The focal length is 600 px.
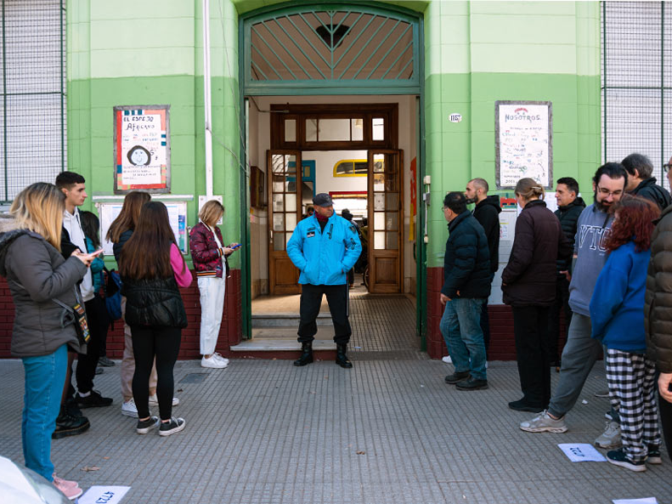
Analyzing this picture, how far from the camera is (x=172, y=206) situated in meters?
6.96

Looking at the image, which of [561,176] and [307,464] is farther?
[561,176]

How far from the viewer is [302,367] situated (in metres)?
6.73

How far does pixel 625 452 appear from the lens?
400 centimetres

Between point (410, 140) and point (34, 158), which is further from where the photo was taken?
point (410, 140)

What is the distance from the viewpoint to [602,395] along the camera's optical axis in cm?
560

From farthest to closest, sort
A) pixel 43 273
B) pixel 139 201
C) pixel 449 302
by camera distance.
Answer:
pixel 449 302 > pixel 139 201 > pixel 43 273

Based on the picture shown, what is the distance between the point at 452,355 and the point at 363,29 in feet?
13.5

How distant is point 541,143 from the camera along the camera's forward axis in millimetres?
6985

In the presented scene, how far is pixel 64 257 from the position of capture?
392 centimetres

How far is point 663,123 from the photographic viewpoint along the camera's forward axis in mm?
7453

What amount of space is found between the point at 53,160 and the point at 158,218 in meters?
3.69

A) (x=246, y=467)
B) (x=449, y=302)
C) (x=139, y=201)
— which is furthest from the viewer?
(x=449, y=302)

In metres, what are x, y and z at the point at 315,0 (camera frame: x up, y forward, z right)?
(3.03, 7.27, -0.25)

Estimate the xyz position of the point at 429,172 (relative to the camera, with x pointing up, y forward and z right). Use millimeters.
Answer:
(949, 7187, 1109)

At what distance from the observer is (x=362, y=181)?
1533cm

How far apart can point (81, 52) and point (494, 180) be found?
5.05 metres

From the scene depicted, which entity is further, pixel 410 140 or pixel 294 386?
pixel 410 140

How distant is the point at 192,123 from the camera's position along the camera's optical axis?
273 inches

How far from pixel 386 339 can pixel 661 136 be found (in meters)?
4.22

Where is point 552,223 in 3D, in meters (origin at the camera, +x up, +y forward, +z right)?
(0.24, 5.08, 1.81)

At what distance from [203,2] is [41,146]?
2631 millimetres

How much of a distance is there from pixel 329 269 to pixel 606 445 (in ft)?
10.9
